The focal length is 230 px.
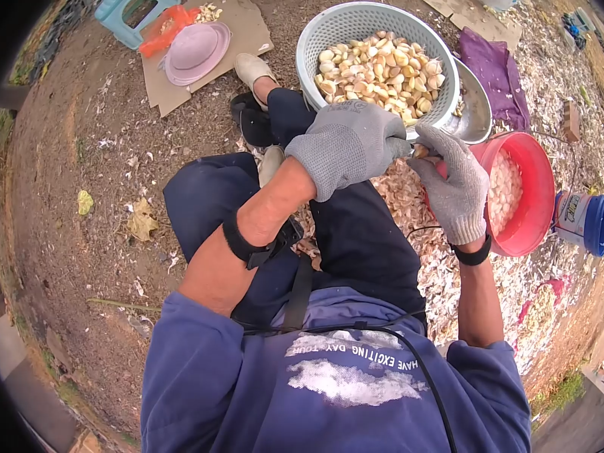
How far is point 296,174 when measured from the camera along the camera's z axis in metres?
0.210

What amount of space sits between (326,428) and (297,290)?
25.8cm

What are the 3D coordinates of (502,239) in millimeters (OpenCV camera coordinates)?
(571, 33, 483)

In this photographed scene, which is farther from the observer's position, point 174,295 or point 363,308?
point 363,308

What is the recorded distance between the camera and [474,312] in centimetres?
26.4

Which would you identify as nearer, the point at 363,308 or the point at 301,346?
the point at 301,346

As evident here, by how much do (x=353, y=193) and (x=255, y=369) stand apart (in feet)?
0.997

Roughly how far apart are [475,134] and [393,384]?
832 mm

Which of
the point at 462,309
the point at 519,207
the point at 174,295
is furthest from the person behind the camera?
the point at 519,207

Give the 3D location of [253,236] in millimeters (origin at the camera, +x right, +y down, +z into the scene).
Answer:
(-49, 10, 231)

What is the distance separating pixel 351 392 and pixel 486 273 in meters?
0.244

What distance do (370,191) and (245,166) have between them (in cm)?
27.7

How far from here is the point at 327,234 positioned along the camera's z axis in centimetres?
41.1

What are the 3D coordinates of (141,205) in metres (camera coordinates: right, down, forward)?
(-0.673, -0.090, 0.801)

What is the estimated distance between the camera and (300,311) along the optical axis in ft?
1.207

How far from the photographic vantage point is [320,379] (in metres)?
0.190

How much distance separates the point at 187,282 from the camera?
254mm

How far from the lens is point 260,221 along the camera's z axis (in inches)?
8.76

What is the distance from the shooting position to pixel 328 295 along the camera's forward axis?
384 millimetres

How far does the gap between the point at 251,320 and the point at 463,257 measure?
34.1 centimetres

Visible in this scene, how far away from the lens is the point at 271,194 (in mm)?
218

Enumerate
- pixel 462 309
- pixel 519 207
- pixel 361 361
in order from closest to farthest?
pixel 361 361
pixel 462 309
pixel 519 207
